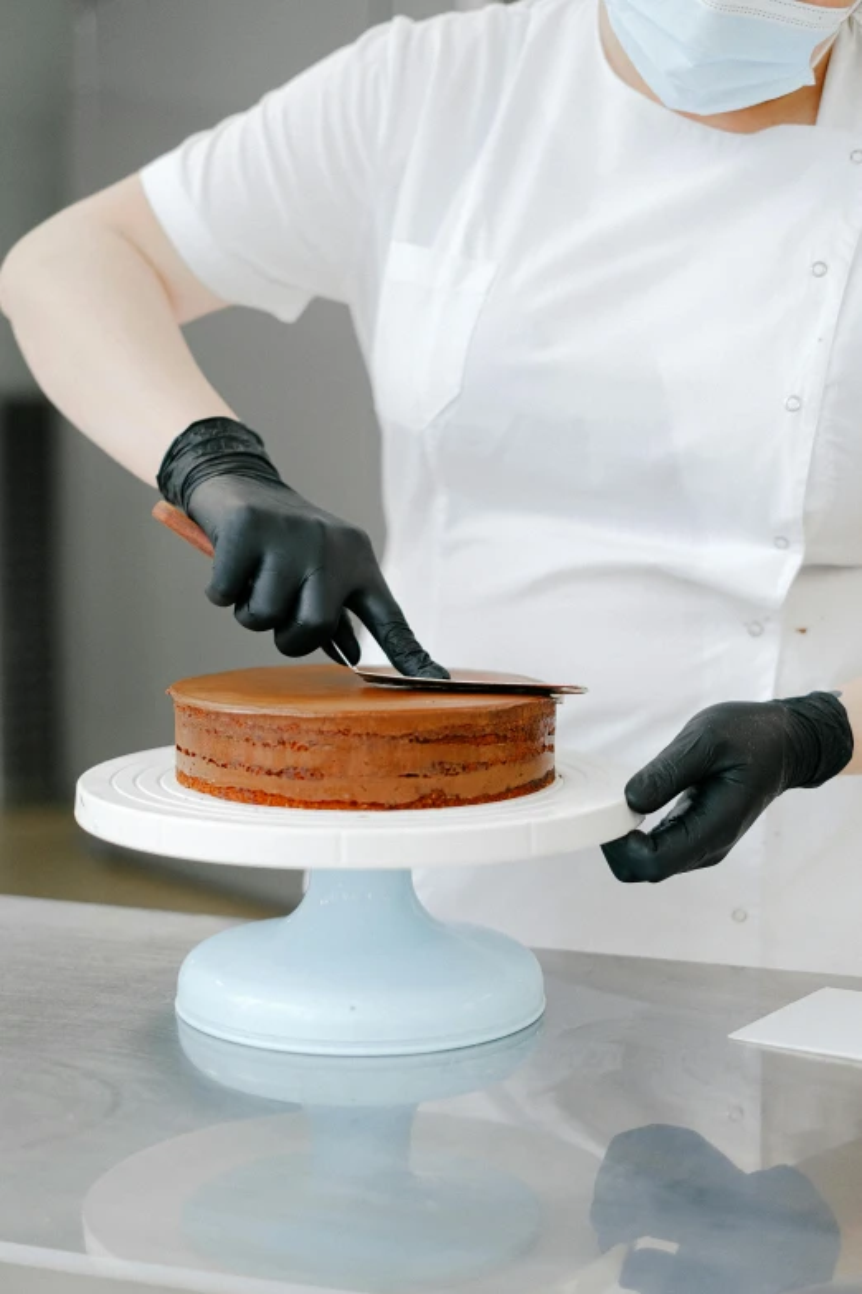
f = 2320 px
Operator: Real size comparison: the cake stand located at column 354, row 911 versus the cake located at column 357, row 741. Which is bigger?
Robot: The cake stand
Operator: Need the white cake stand top located at column 347, row 835's length. Report lengths in centimeters. A rough figure will do. Don't use digits.
Robot: Twenty-six centimetres
Operator: How distant is the metal spatula located at column 387, row 671 from the cake stand located at column 354, row 911? Report lengths in centimeters. A rough figure will do. Don't use digits.
Robot: Sixteen centimetres
